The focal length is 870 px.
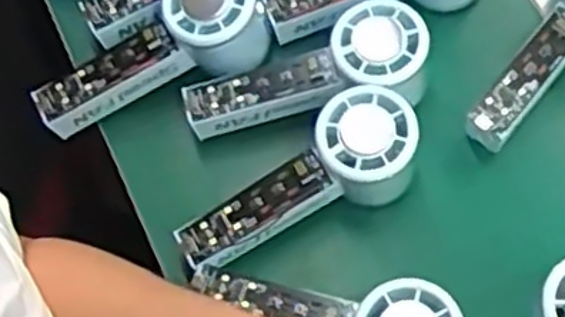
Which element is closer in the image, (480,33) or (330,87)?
(330,87)

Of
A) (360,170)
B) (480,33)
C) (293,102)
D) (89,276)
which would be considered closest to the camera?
(89,276)

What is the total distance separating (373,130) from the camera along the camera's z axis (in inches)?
19.34

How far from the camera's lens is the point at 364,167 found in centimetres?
48.2

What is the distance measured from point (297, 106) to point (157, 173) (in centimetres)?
11.1

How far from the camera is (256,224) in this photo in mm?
495

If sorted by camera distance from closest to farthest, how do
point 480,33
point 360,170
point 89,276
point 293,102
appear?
point 89,276, point 360,170, point 293,102, point 480,33

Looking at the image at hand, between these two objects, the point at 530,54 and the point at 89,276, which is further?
the point at 530,54

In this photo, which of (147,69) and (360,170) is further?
(147,69)

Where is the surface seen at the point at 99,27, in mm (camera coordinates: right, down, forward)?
(-116, -83, 560)

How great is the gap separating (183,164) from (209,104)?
0.211 feet

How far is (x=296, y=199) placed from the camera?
0.491 meters

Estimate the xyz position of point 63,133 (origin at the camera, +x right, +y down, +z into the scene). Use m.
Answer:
(-0.136, -0.016, 0.551)

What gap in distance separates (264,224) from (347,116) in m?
0.078

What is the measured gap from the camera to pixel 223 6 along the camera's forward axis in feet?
1.709

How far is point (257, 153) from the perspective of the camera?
0.571m

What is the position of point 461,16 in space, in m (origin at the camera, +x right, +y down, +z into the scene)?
(0.123, -0.098, 0.591)

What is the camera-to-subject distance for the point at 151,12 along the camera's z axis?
0.559m

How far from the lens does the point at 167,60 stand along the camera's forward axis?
539mm

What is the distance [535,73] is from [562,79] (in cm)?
4.7

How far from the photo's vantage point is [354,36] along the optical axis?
0.519m

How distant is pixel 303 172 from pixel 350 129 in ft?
0.119

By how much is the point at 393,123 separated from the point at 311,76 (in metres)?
0.062
